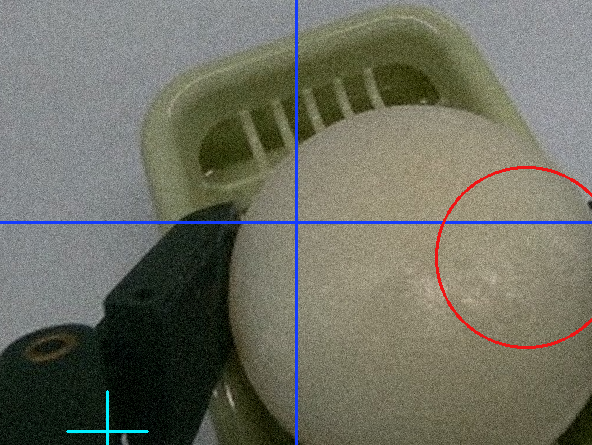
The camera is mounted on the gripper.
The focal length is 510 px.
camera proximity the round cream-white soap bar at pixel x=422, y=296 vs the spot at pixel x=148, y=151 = round cream-white soap bar at pixel x=422, y=296
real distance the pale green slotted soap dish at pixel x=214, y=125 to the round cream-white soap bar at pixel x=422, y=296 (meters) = 0.081
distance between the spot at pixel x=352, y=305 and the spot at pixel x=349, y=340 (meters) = 0.005
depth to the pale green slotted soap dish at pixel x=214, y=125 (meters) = 0.132
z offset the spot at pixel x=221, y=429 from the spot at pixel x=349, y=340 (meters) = 0.025
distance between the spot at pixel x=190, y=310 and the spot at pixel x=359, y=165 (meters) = 0.033
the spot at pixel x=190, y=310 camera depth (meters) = 0.074
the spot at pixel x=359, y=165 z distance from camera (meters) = 0.080
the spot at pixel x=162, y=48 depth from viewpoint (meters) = 0.171
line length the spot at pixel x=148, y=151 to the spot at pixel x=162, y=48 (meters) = 0.066
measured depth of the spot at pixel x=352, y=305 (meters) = 0.072
